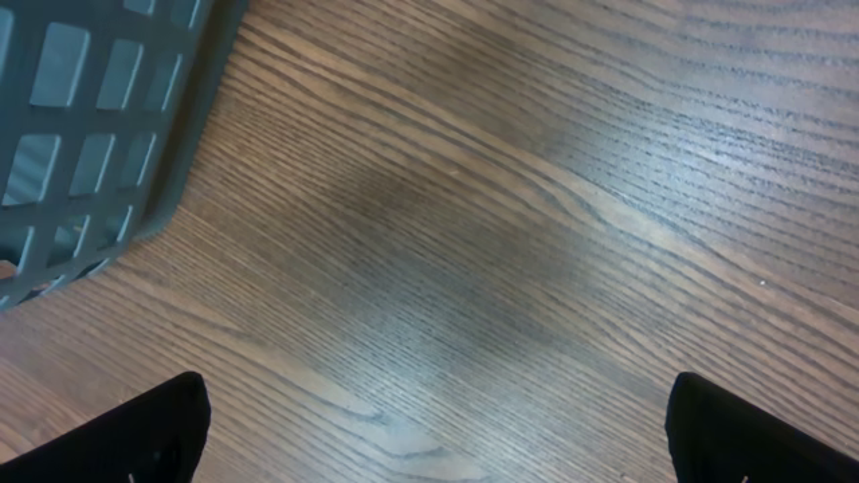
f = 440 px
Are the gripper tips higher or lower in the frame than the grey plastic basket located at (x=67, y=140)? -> lower
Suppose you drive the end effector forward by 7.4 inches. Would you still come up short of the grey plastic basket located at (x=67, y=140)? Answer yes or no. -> no
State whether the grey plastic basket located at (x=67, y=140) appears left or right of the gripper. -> left
